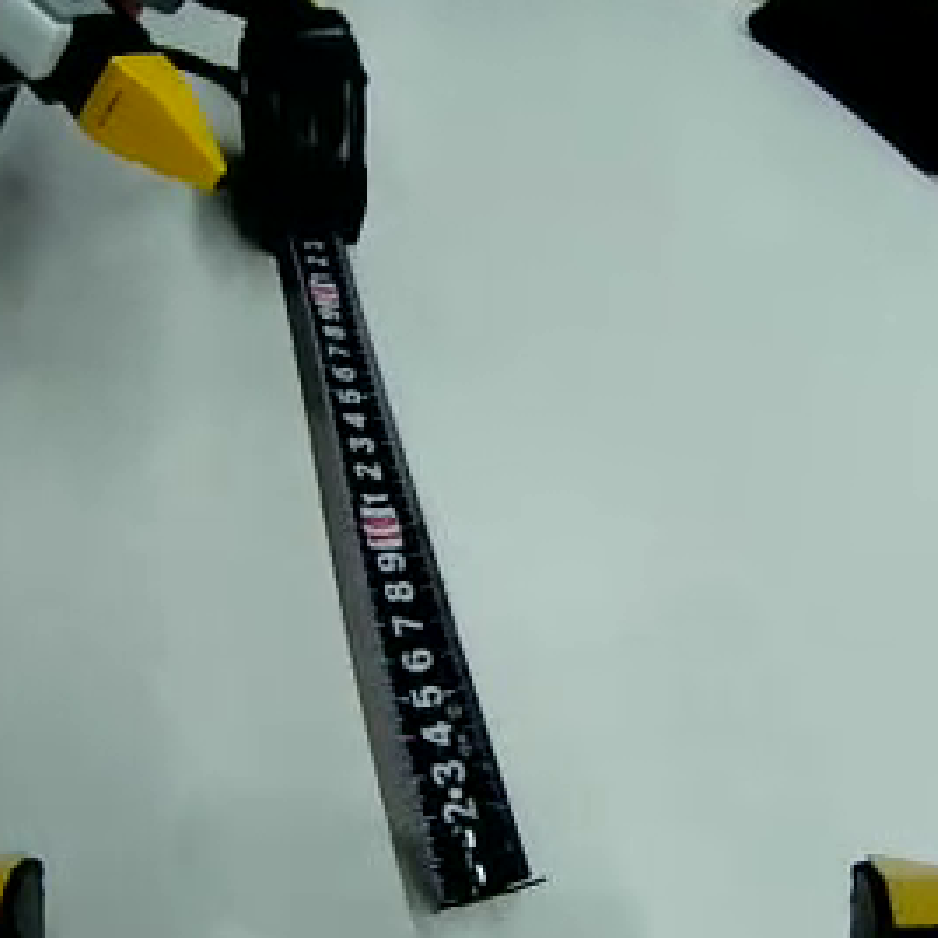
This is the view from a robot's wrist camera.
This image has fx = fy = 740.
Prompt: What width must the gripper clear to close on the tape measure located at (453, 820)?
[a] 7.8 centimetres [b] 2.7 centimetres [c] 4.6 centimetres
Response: b

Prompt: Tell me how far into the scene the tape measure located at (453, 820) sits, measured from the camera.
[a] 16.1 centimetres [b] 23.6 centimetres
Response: a

